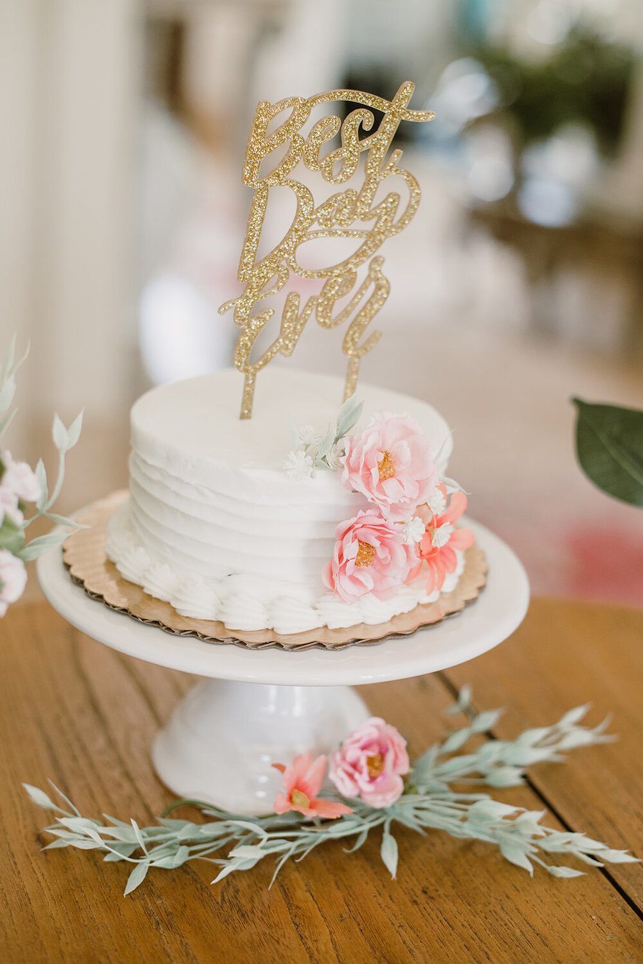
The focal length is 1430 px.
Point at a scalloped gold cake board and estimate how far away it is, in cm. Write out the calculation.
Pixel: (170, 621)
Endpoints: (71, 574), (473, 601)
Apparent size = sqrt((473 - 71)^2 + (601 - 574)^2) = 403 px
Physical size ≈ 24.2 cm
Distance from the camera = focal length * physical size / apparent size = 1430 * 24.2 / 403 = 85.9 cm
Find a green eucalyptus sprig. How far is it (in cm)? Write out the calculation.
Pixel: (321, 445)
Endpoints: (289, 473), (362, 404)
Apparent size = sqrt((362 - 289)^2 + (473 - 404)^2) = 100 px
Physical size ≈ 5.9 cm
Distance from the camera = focal length * physical size / apparent size = 1430 * 5.9 / 100 = 84.4 cm
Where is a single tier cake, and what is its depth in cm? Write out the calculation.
Pixel: (289, 503)
Endpoints: (129, 495), (459, 512)
Apparent size = sqrt((459 - 129)^2 + (512 - 495)^2) = 330 px
Physical size ≈ 19.4 cm
Distance from the camera = focal length * physical size / apparent size = 1430 * 19.4 / 330 = 84.1 cm
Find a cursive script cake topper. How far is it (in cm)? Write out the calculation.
Pixel: (323, 223)
Endpoints: (248, 418), (357, 90)
Apparent size = sqrt((357 - 248)^2 + (418 - 90)^2) = 346 px
Physical size ≈ 21.2 cm
Distance from the camera = focal length * physical size / apparent size = 1430 * 21.2 / 346 = 87.6 cm
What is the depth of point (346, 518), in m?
0.83
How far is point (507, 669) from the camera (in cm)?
107.7
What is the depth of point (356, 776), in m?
0.85
